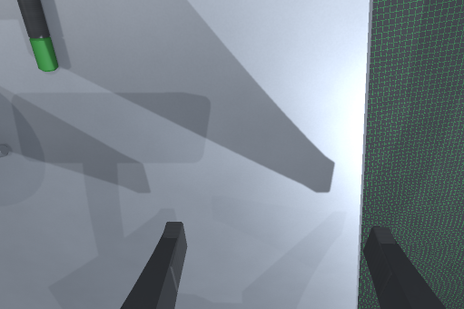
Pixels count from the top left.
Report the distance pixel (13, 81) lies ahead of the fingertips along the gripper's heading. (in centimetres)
approx. 2.4 cm
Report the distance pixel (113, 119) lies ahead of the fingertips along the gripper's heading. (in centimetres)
approx. 2.5 cm
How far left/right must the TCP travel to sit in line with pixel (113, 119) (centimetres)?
left 7.8 cm
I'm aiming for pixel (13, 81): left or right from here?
left
